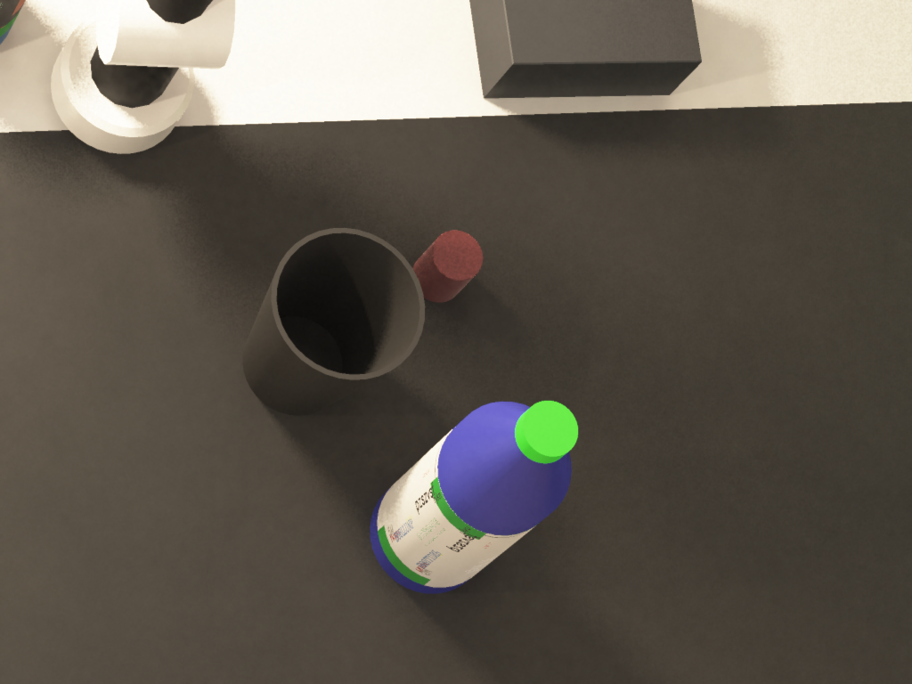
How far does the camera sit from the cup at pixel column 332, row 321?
~7.1 feet
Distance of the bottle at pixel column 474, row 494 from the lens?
~6.6 feet
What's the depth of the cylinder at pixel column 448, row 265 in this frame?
~7.1 feet
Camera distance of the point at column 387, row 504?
~7.0 feet
